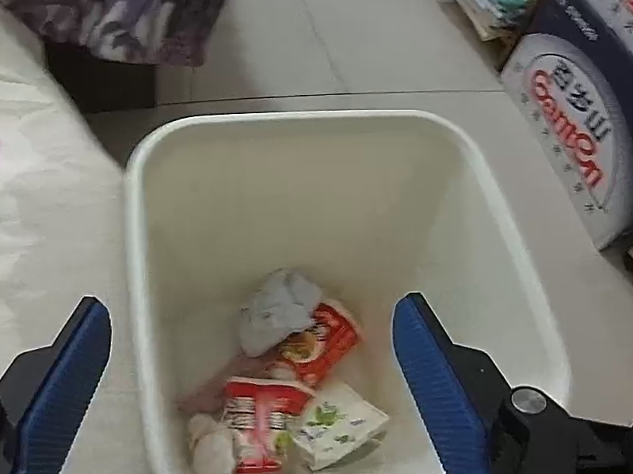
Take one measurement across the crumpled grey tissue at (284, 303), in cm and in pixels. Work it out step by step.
Physical size ≈ 8.7 cm
Endpoints: (236, 331), (317, 284)
Apparent size = sqrt((317 - 236)^2 + (331 - 284)^2) = 94 px
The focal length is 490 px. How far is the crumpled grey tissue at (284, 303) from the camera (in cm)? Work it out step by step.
Depth = focal length * physical size / apparent size = 490 * 8.7 / 94 = 45.4 cm
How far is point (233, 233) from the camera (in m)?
0.35
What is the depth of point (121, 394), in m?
0.19
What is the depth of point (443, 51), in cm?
80.8
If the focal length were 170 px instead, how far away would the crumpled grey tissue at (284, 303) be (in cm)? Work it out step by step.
Depth = focal length * physical size / apparent size = 170 * 8.7 / 94 = 15.7 cm
